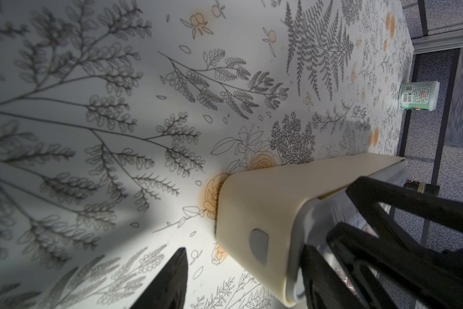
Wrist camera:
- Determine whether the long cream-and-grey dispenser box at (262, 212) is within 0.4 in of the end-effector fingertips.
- No.
